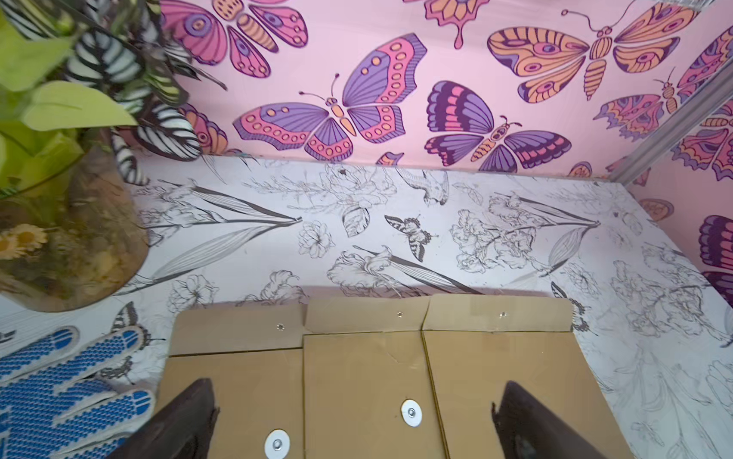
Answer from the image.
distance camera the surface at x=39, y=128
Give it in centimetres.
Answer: 14.5
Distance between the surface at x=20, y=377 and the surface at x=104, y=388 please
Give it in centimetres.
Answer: 7.9
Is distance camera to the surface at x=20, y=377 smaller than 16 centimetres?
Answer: no
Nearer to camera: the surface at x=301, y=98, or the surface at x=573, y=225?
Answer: surface at x=301, y=98
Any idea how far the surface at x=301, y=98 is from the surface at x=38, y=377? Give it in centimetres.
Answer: 44.5
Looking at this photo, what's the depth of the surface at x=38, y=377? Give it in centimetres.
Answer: 26.6
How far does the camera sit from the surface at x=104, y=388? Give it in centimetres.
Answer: 27.0
